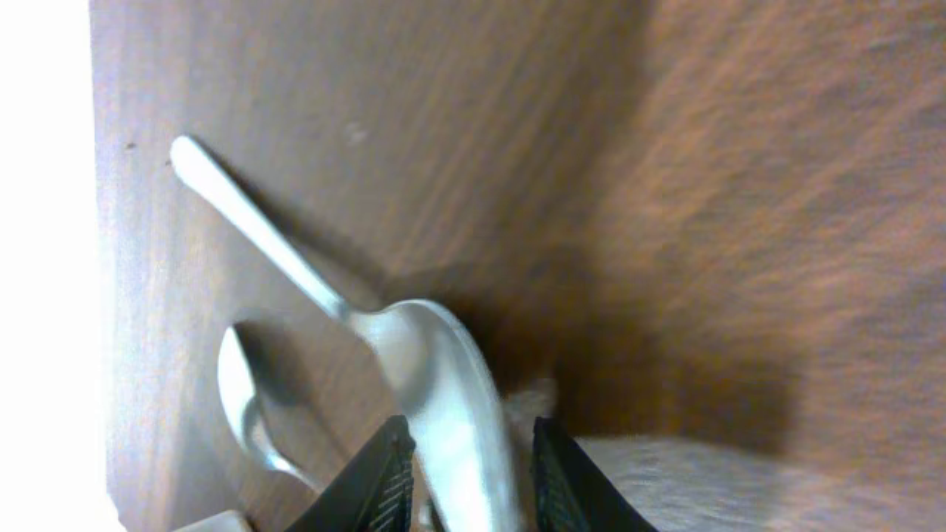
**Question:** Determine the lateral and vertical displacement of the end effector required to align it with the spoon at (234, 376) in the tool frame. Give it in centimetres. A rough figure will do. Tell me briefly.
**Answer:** It's 9 centimetres left and 5 centimetres down.

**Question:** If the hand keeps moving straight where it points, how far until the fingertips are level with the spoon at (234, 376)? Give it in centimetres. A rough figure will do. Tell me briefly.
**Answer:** 8 centimetres in the pointing direction.

